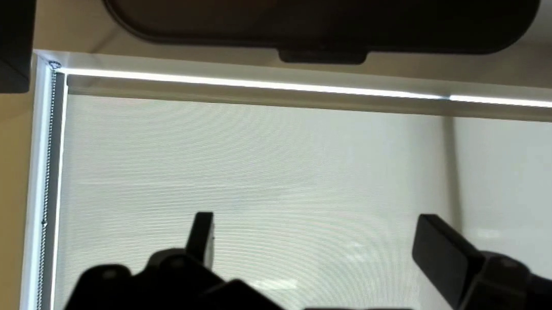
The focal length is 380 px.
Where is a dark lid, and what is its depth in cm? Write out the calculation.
Position in the image: (322, 22)
Endpoints: (129, 31), (526, 31)
Size in pixels = 526 - 129 = 397 px
Physical size ≈ 20.2 cm
Distance = focal length × physical size / size in pixels = 380 × 20.2 / 397 = 19.3 cm
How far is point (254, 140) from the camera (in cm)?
77.1
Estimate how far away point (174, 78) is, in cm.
76.2
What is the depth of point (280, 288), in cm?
74.4
